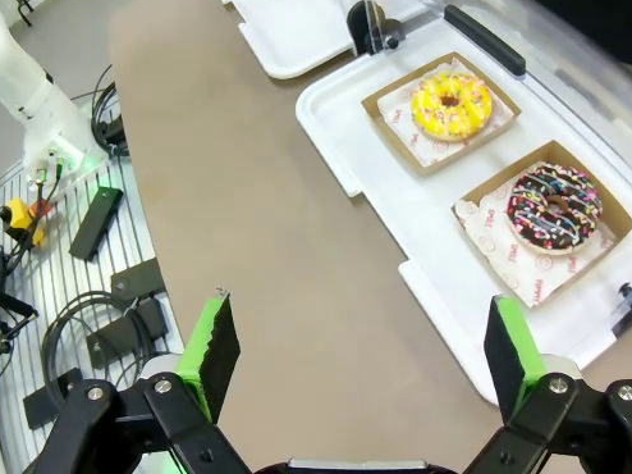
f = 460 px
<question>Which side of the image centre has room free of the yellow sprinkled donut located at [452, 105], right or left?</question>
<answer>Left.</answer>
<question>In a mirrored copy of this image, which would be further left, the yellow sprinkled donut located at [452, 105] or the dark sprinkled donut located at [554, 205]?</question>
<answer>The dark sprinkled donut.</answer>
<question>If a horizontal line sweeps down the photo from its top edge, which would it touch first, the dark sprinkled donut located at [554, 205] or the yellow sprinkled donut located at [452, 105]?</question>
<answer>The yellow sprinkled donut.</answer>
